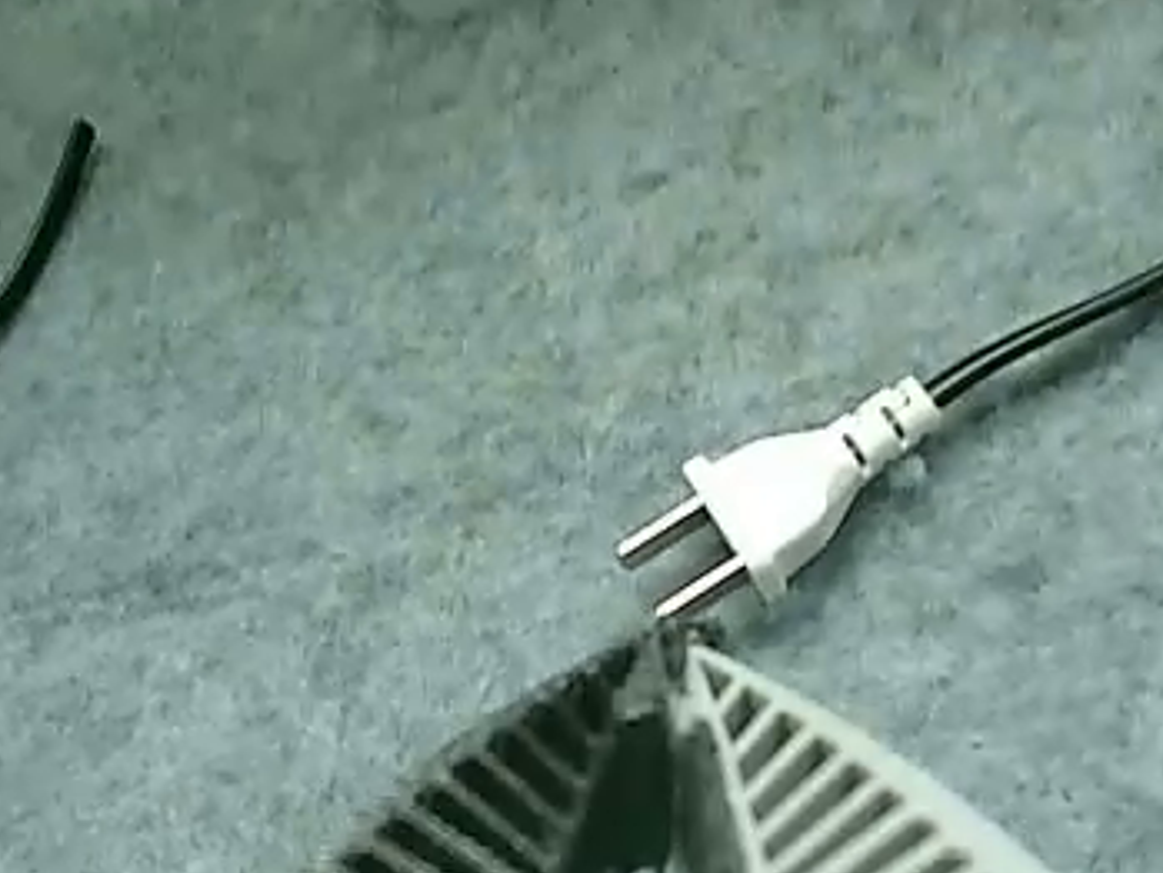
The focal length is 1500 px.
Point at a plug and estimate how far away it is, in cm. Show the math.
Pixel: (774, 498)
Endpoints: (732, 450), (828, 538)
Size in pixels = √((828 - 732)² + (538 - 450)²) = 130 px
Physical size ≈ 2.0 cm
Distance = focal length · physical size / size in pixels = 1500 · 2.0 / 130 = 23.1 cm
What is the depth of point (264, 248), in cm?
29.1
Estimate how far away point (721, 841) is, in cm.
10.9
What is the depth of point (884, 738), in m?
0.22
